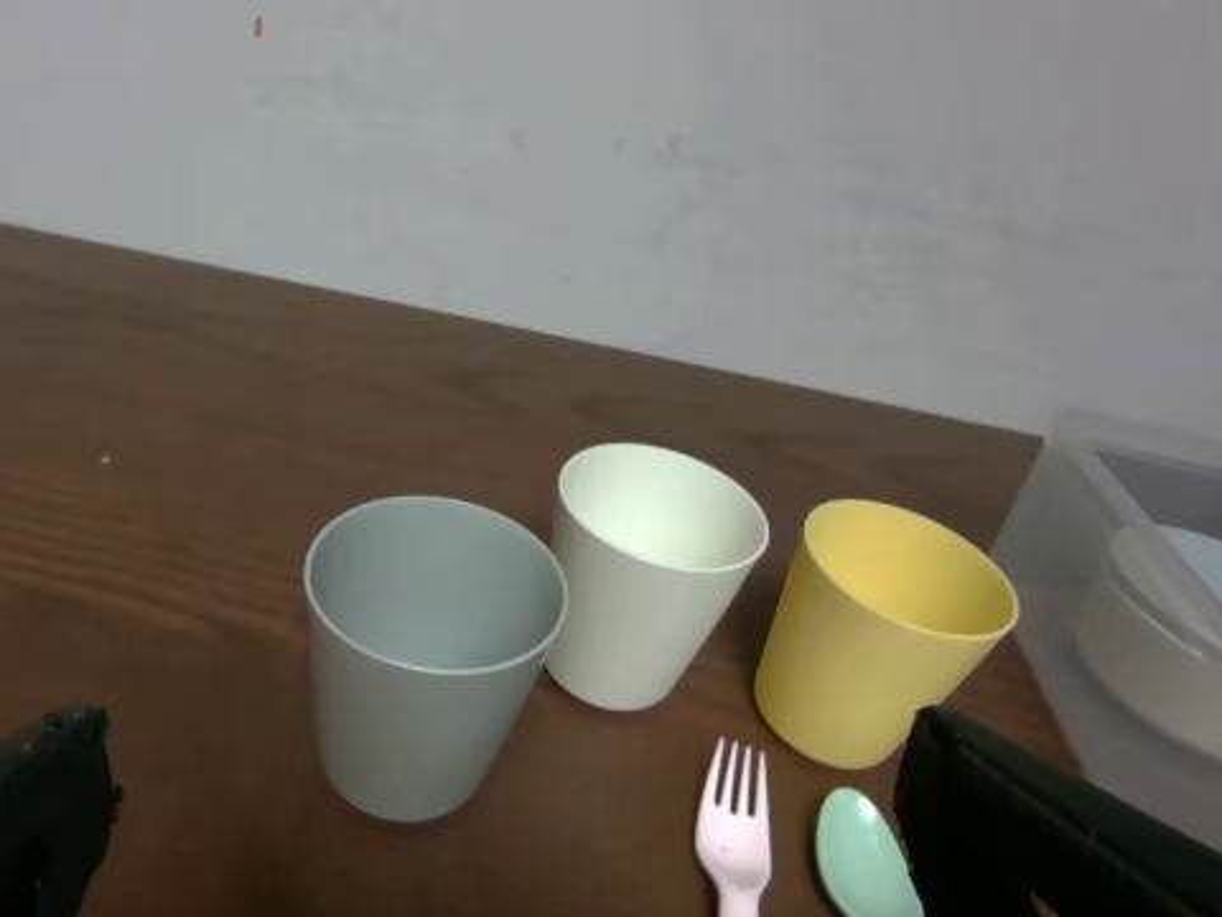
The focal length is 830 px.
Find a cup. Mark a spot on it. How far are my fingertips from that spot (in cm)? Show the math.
Where the fingertips would meet: at (486, 752), depth ≈ 9.5 cm
Cup: at (428, 576), depth ≈ 28.6 cm
Ahead = object depth - fingertip depth = 28.6 - 9.5 = 19.1 cm
Right of the fingertips ≈ -2.2 cm
Down from the fingertips ≈ 0.7 cm
Distance = √(ahead² + right² + down²) = √(19.1² + (-2.2)² + 0.7²) = 19.2 cm
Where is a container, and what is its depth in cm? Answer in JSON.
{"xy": [1146, 548], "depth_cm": 32.1}
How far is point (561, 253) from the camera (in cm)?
58.1
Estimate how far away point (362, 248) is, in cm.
59.2
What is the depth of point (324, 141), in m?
0.554
